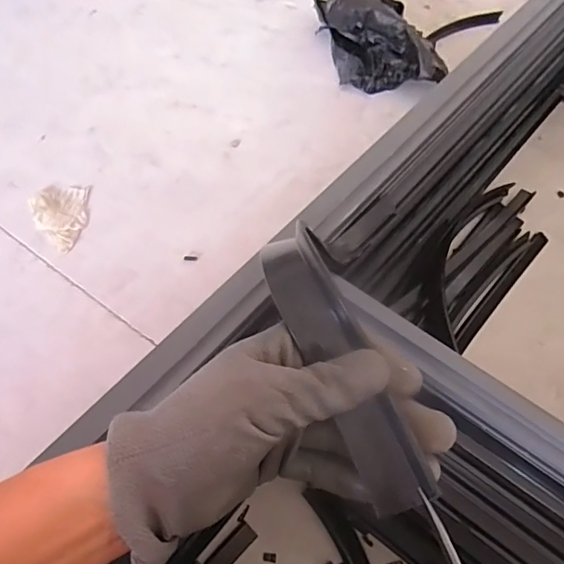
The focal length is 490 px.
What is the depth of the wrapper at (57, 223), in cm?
97.2
